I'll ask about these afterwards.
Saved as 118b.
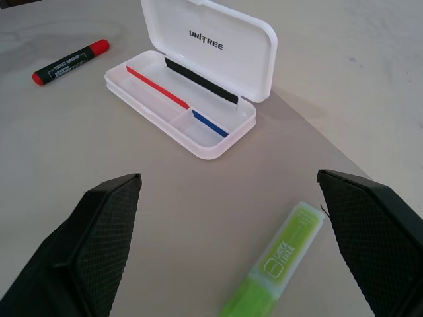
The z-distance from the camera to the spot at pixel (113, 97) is 328 mm.
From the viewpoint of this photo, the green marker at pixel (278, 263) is 186 mm away.
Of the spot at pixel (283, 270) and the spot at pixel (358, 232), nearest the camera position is the spot at pixel (358, 232).
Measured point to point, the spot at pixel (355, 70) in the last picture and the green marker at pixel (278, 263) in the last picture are 281 mm apart.
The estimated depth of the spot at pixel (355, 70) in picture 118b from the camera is 336 mm.
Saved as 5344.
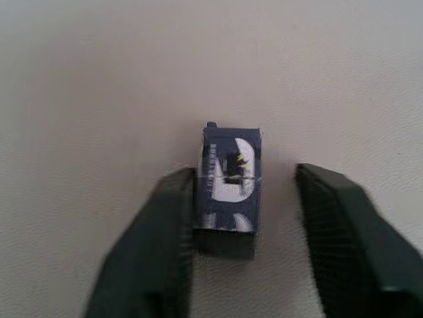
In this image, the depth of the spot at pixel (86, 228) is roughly 100 mm.
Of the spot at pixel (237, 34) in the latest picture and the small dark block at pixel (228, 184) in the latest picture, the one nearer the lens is the small dark block at pixel (228, 184) in the latest picture.
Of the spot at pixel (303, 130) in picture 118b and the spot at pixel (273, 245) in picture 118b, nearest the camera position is the spot at pixel (273, 245) in picture 118b.
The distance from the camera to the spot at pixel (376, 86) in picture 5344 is 112 mm.
